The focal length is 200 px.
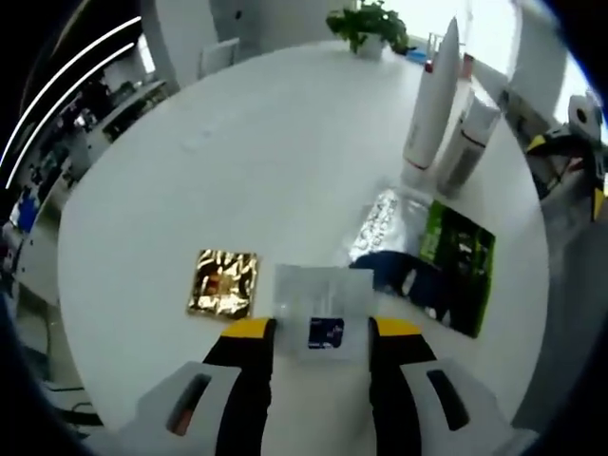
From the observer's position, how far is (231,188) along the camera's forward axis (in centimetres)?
21.9

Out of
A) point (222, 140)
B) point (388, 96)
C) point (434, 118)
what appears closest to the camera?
point (434, 118)

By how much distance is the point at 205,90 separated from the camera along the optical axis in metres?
0.481

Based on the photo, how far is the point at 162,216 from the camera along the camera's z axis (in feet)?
0.681

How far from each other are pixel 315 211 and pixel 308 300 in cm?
9.8

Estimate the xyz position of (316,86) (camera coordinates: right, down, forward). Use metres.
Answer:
(0.019, -0.317, 0.378)

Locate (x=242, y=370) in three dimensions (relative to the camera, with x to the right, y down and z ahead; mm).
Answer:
(-25, 55, 61)

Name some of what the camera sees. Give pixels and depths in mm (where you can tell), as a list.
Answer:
- gold sachet [225, 283]: 159 mm
- silver sachet [380, 223]: 178 mm
- white bottle [467, 133]: 125 mm
- blue square [326, 333]: 111 mm
- green-and-black sachet [462, 256]: 151 mm
- potted plant [366, 24]

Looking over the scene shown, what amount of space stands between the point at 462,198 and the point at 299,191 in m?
0.197

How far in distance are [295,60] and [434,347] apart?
0.909 m

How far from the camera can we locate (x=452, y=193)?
0.186 m

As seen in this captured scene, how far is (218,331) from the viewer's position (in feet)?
0.457

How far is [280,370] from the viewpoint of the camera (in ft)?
0.401

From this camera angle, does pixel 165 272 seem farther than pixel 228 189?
No

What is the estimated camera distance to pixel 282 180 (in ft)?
0.716

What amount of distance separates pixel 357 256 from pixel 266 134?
0.221 meters

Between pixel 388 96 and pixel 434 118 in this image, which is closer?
pixel 434 118

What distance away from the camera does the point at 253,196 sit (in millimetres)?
210
